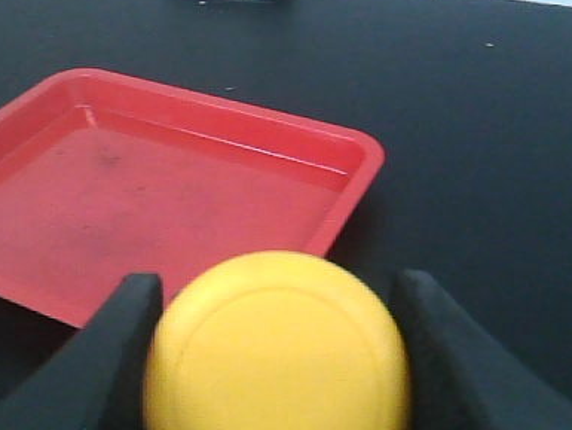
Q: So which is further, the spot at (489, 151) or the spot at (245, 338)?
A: spot at (489, 151)
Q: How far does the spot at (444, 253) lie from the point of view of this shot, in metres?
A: 0.532
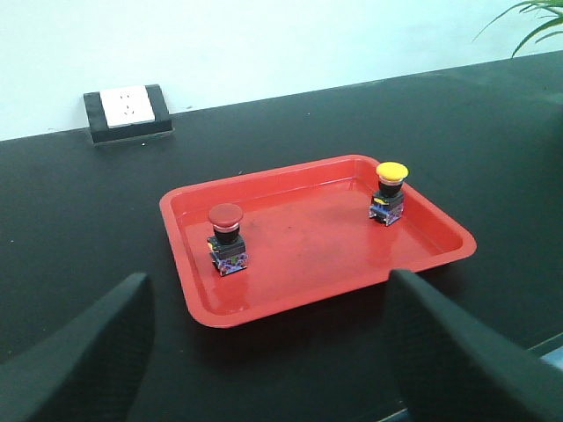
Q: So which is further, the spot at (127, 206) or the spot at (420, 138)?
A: spot at (420, 138)
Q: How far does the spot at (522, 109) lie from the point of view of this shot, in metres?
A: 0.926
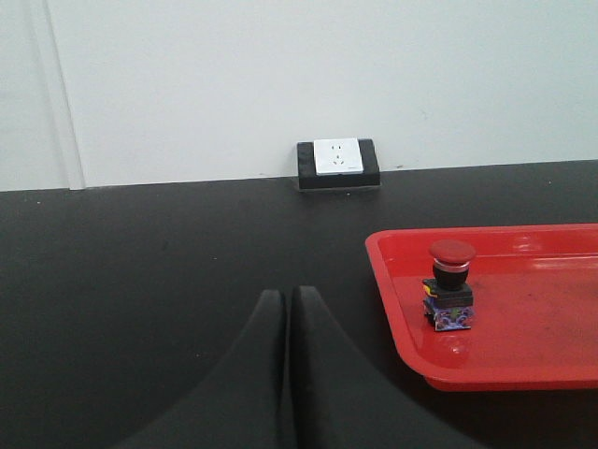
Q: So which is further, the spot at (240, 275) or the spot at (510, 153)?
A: spot at (510, 153)
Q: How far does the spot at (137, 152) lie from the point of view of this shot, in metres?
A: 0.904
